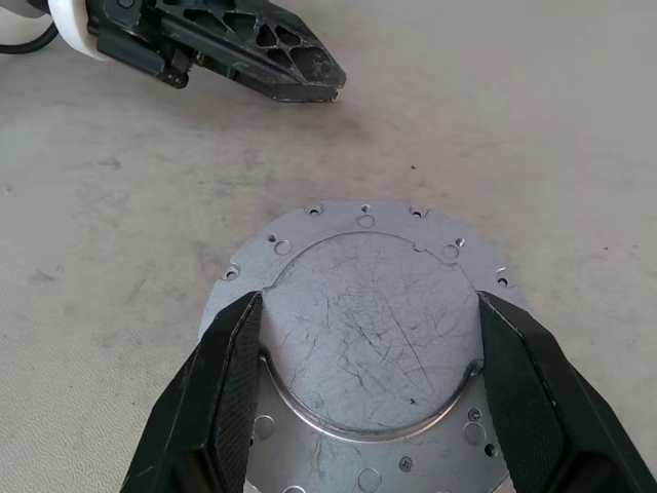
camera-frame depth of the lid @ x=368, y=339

Maybe 3.9 inches.

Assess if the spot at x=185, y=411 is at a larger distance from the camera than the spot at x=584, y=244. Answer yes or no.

no

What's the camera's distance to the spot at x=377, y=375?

Approximately 3.7 inches.

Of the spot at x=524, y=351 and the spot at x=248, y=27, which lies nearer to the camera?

That would be the spot at x=524, y=351.

